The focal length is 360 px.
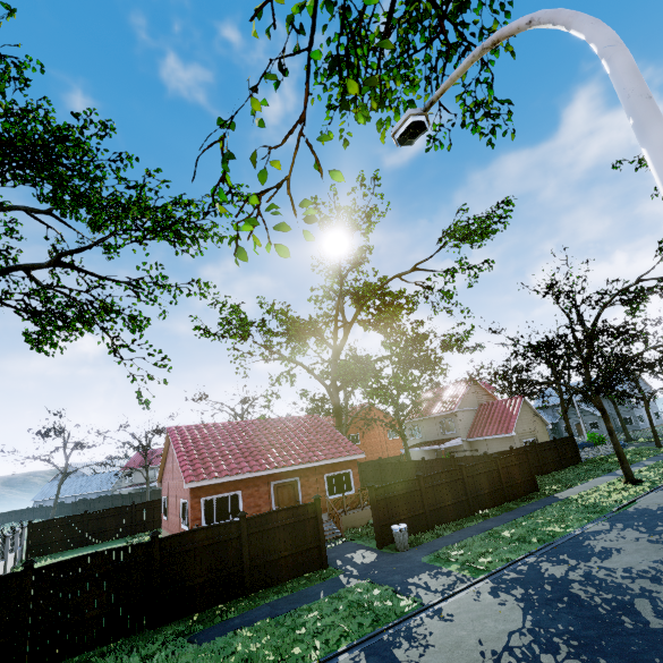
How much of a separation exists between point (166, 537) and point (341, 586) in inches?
230

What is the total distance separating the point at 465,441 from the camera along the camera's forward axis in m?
36.3

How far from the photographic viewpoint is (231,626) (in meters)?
10.1

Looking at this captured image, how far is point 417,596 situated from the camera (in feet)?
33.3

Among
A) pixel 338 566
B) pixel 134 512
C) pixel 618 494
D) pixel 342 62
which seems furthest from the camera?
pixel 134 512

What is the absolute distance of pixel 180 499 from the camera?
19450 millimetres

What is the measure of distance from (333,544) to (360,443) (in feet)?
109

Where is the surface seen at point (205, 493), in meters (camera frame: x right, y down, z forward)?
(-6.23, 8.12, 18.01)

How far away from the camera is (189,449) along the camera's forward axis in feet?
66.0

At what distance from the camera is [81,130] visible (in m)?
21.0

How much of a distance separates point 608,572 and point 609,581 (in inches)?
26.3

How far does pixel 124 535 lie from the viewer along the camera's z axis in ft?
95.0

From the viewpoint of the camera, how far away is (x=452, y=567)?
38.9ft

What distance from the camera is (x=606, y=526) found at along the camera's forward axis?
13.6 metres

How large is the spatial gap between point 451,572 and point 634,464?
2413 cm

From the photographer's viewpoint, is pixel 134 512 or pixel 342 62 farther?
pixel 134 512

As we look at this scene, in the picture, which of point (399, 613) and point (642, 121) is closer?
point (642, 121)

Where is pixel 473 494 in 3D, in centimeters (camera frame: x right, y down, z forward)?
(745, 859, 1846)

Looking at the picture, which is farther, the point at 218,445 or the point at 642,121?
the point at 218,445

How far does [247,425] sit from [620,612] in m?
20.7

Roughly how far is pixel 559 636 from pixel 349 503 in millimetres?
13329

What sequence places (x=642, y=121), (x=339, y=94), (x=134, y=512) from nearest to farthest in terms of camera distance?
(x=642, y=121) < (x=339, y=94) < (x=134, y=512)

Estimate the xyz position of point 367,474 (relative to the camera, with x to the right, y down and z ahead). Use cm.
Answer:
(364, 1421, 3529)
